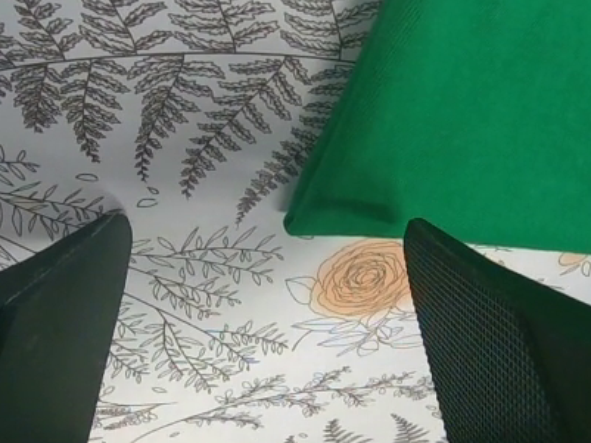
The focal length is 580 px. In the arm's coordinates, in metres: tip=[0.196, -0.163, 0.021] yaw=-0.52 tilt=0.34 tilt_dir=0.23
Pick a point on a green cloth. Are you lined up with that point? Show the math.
Green cloth: pixel (548, 90)
Where the gripper would land: (253, 206)
Gap right in the picture ≈ 0.076 m
Gap up in the picture ≈ 0.031 m
Picture right, in the arm's axes = (cos(yaw), sin(yaw)) = (cos(-0.52), sin(-0.52)) = (0.868, -0.497)
Picture up, in the arm's axes = (-sin(yaw), cos(yaw)) = (0.497, 0.868)
Move = gap right × picture right + gap up × picture up = 0.076 × (0.868, -0.497) + 0.031 × (0.497, 0.868) = (0.081, -0.011) m
Goal = tip + move = (0.196, -0.163) + (0.081, -0.011) = (0.277, -0.174) m
Distance to move = √(0.081² + (-0.011)²) = 0.082 m
Lined up (within 0.02 m)? 0.082 ≥ 0.02, so no
